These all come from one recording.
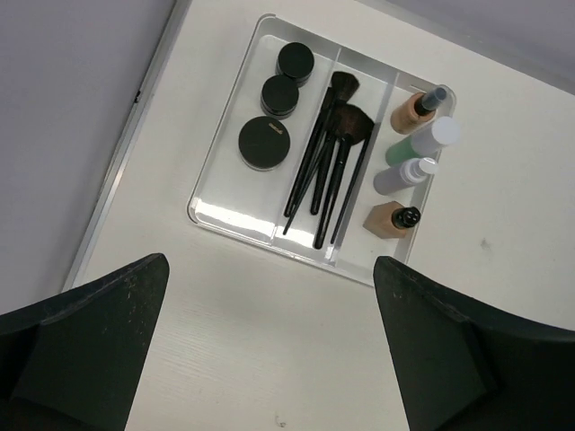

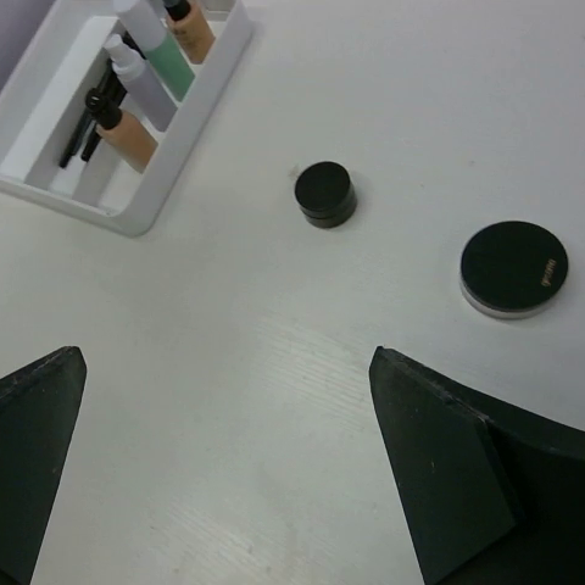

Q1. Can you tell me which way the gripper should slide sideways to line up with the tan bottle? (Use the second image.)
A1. Left.

